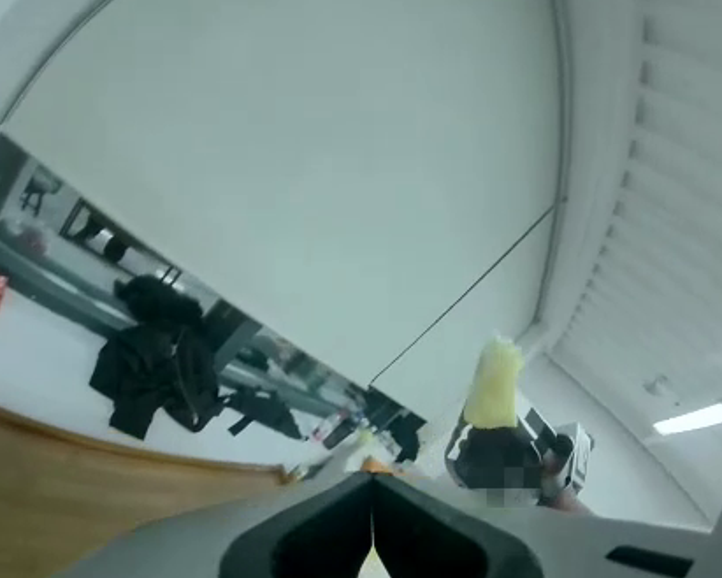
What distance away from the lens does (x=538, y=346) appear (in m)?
2.82

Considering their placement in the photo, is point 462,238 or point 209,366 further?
point 462,238

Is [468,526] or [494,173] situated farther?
[494,173]

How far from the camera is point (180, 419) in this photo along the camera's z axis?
0.65 meters

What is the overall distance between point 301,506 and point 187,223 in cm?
72.6

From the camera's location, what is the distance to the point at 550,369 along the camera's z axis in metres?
3.04

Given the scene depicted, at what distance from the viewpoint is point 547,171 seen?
1374 mm

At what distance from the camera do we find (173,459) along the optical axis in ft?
0.91

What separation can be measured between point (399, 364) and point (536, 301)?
6.254 ft

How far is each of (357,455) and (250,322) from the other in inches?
34.66

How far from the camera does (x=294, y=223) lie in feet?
2.56

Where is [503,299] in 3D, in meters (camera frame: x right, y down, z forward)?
(1.109, 0.052, 1.940)

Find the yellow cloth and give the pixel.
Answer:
(496,383)

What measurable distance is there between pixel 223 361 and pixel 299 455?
57.1 cm

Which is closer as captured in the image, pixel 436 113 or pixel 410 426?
pixel 436 113

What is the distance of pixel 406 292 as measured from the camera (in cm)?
123.4

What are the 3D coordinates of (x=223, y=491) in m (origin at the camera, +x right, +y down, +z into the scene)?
(-0.219, 0.304, 0.309)

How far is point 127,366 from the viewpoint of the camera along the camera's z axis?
0.56m
